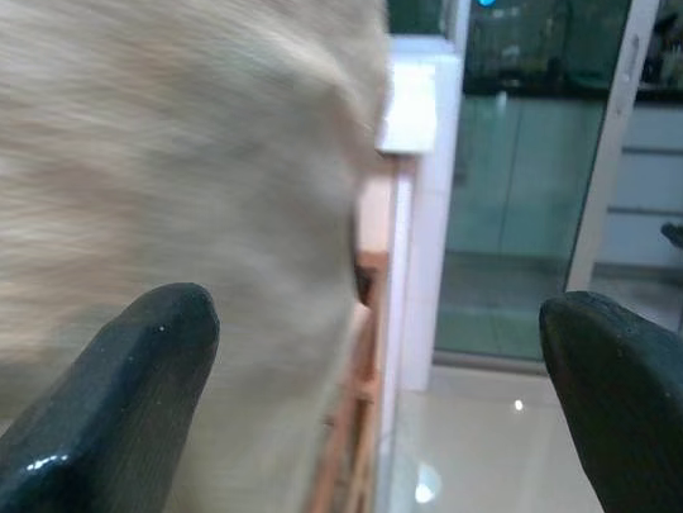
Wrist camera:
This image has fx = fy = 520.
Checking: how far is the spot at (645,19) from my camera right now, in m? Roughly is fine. Depth: 1.02 metres.
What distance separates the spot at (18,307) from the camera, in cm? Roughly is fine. 10 centimetres or so.
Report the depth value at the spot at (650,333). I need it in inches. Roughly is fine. I'd say 3 inches.
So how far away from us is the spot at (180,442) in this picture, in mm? Somewhere near 86 millimetres.
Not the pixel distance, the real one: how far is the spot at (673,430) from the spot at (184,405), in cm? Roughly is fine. Roughly 7 centimetres in a straight line.
